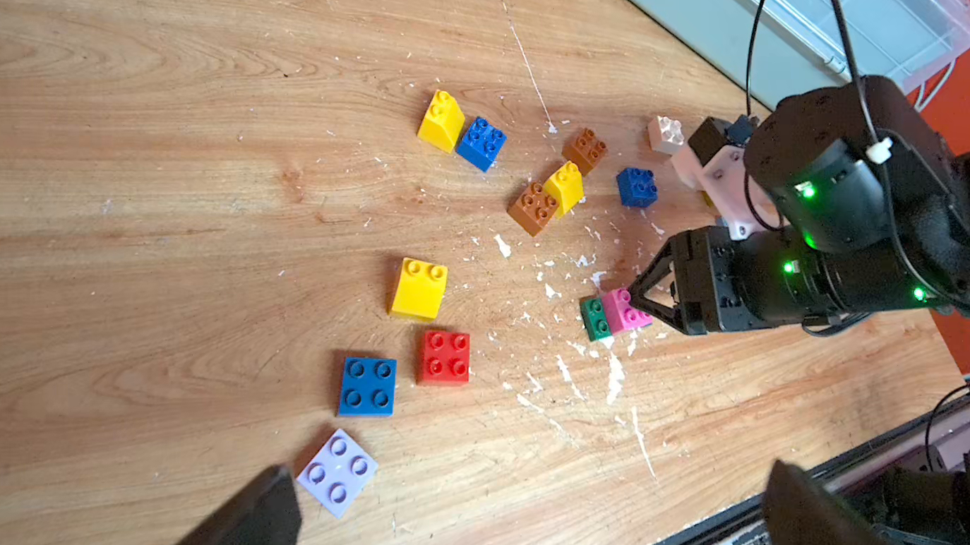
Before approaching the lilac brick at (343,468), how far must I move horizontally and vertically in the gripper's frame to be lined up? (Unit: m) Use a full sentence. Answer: The sideways and vertical offset from the gripper's axis to the lilac brick at (343,468) is 0.105 m to the left and 0.154 m down.
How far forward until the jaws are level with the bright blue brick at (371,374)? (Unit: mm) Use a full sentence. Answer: Along where the gripper points, the separation between its tips and the bright blue brick at (371,374) is 162 mm.
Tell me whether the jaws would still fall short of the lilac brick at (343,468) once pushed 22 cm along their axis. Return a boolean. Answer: false
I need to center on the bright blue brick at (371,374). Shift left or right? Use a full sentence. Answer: In the photo, the bright blue brick at (371,374) is found to the left of the gripper.
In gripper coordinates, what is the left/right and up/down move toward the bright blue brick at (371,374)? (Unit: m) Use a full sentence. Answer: In the gripper's frame, pointing the fingers straight at the bright blue brick at (371,374) calls for a shift of 0.097 m to the left and 0.128 m down.
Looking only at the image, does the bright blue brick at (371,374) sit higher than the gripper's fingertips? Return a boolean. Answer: True.
